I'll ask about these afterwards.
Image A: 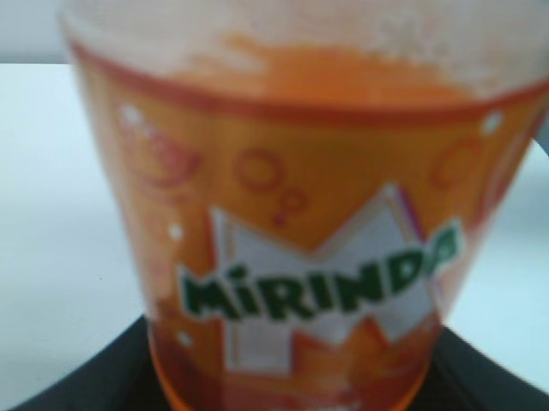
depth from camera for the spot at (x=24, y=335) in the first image 20 cm
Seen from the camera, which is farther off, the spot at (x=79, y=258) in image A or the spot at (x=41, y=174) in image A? the spot at (x=41, y=174) in image A
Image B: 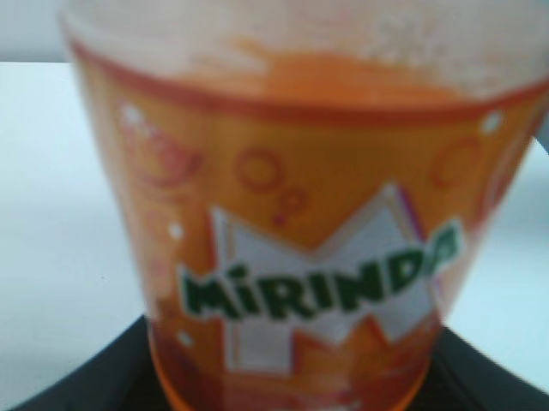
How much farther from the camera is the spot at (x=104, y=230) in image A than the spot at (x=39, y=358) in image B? 5 cm
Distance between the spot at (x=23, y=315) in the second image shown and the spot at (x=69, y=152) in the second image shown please 12 cm
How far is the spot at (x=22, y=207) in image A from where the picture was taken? 25 cm
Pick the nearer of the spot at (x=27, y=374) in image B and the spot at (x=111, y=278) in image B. the spot at (x=27, y=374) in image B
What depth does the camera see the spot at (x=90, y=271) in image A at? 22 cm
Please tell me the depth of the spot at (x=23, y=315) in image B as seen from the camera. 20 cm
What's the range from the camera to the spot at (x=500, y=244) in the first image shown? 25 cm
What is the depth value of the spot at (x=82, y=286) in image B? 21 cm
